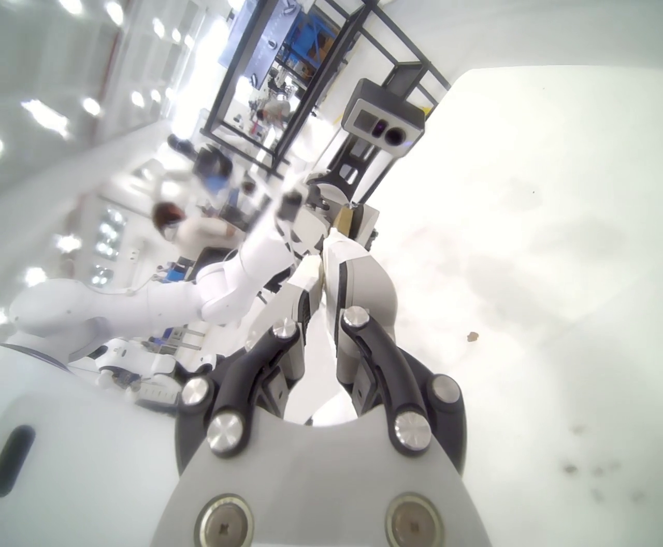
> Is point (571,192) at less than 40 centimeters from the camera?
Yes
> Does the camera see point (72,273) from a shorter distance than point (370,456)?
No
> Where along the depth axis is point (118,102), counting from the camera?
Approx. 396 centimeters
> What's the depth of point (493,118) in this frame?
Approx. 39 centimeters
